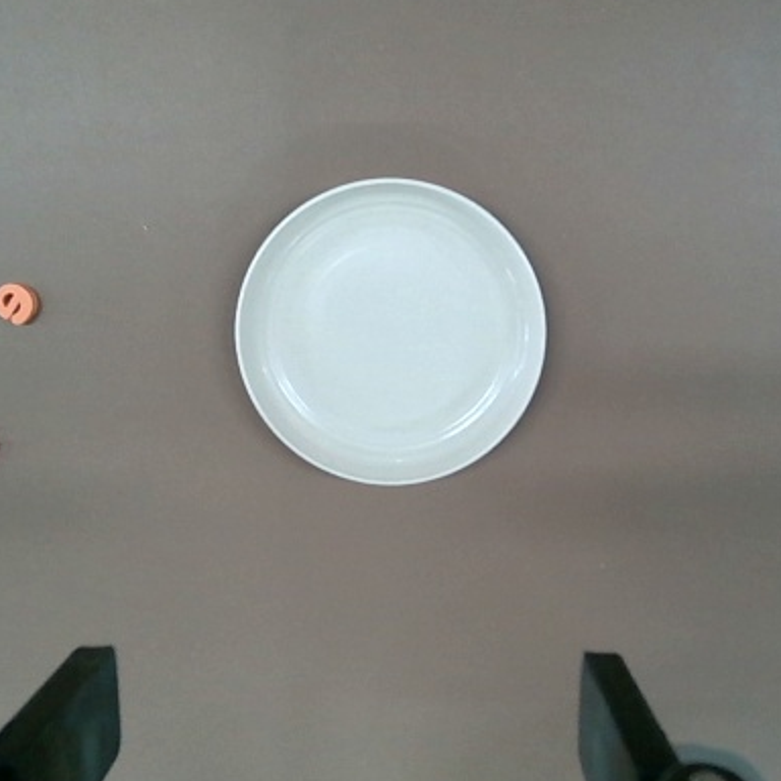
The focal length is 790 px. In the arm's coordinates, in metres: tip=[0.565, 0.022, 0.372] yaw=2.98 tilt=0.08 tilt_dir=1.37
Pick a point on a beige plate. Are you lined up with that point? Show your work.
Beige plate: pixel (393, 330)
Where the gripper would land: (387, 365)
Gap right in the image ≈ 0.005 m
Gap up in the image ≈ 0.023 m
Image right, in the arm's axes = (cos(yaw), sin(yaw)) = (cos(2.98), sin(2.98)) = (-0.987, 0.161)
Image up, in the arm's axes = (-sin(yaw), cos(yaw)) = (-0.161, -0.987)
Move = gap right * image right + gap up * image up = 0.005 * (-0.987, 0.161) + 0.023 * (-0.161, -0.987) = (-0.009, -0.022) m
New position = tip + move = (0.565, 0.022) + (-0.009, -0.022) = (0.556, 0.000) m
Length of the move = sqrt((-0.009)^2 + (-0.022)^2) = 0.024 m
Lined up (within 0.02 m)? 0.024 >= 0.02, so no
